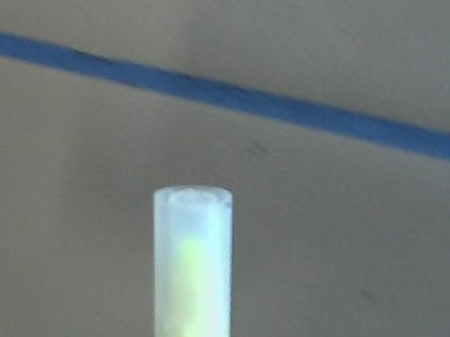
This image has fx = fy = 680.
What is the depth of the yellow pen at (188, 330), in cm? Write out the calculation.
Real span ≈ 1.5 cm
Edge pixels: (155, 330), (230, 330)
Apparent span = 230 - 155 = 75 px
Depth = focal length · real span / apparent span = 680 · 1.5 / 75 = 13.6 cm
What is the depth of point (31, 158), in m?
0.277
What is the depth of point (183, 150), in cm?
26.9
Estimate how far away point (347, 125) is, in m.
0.263
